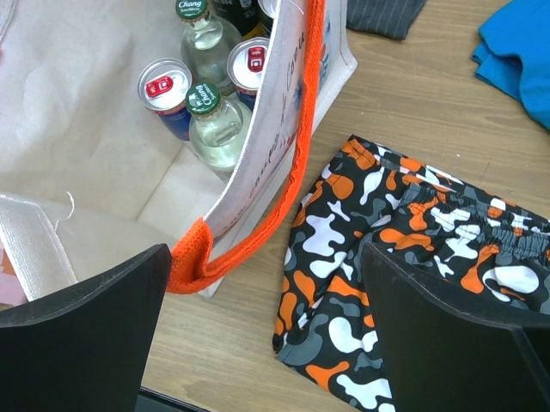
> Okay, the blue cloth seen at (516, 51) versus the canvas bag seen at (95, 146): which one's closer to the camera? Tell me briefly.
That would be the canvas bag.
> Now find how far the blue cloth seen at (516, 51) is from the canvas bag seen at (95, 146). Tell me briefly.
My estimate is 18.0 in.
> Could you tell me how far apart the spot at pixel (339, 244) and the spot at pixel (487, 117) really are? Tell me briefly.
Straight line: 9.2 in.
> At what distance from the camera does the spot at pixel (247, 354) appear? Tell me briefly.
It's roughly 14.7 in from the lens.
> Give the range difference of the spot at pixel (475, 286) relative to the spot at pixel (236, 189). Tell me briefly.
6.3 in farther.
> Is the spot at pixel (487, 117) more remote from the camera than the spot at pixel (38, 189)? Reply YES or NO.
YES.
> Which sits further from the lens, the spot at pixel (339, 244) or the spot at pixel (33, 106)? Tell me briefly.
My answer is the spot at pixel (339, 244).
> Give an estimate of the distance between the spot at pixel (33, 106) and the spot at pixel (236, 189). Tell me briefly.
approx 6.7 in
